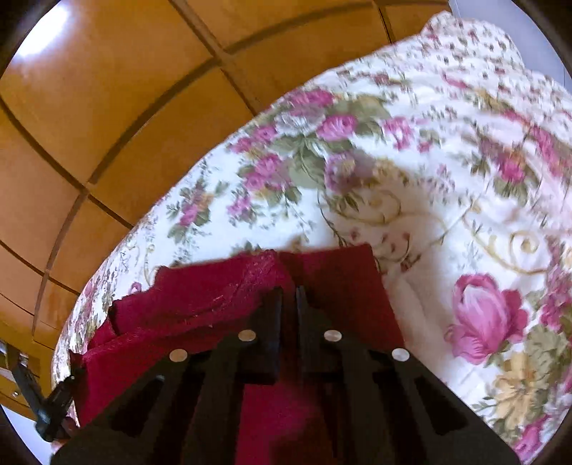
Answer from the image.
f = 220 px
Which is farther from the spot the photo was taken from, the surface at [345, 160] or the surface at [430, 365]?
surface at [345, 160]
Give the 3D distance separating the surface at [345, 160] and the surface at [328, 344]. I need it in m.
0.181
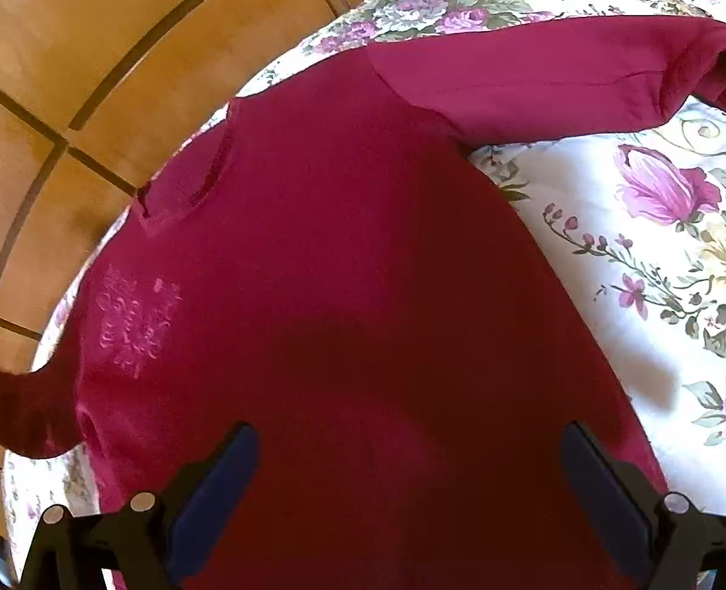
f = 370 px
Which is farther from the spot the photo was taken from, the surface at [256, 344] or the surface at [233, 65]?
surface at [233, 65]
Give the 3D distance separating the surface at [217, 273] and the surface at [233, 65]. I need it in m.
0.348
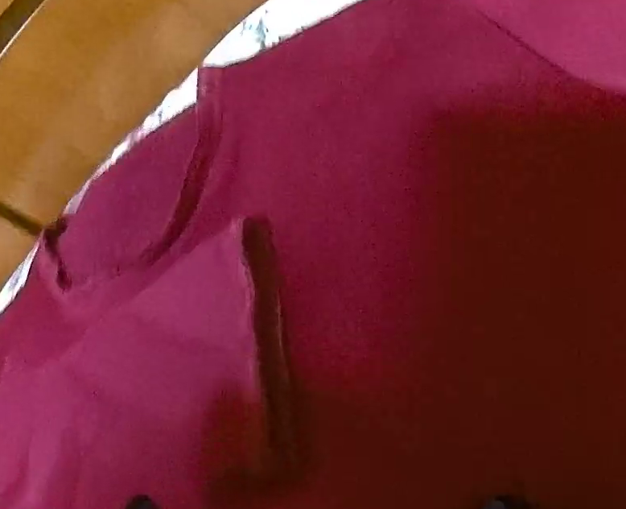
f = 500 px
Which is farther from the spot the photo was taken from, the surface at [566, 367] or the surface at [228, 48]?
surface at [228, 48]
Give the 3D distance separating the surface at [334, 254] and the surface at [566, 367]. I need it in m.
0.079
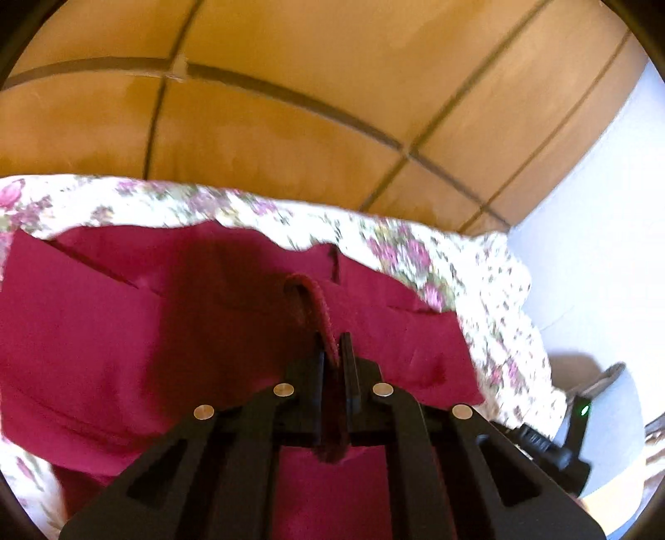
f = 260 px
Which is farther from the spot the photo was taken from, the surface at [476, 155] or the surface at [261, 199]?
surface at [476, 155]
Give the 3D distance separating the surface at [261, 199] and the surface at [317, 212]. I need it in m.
0.083
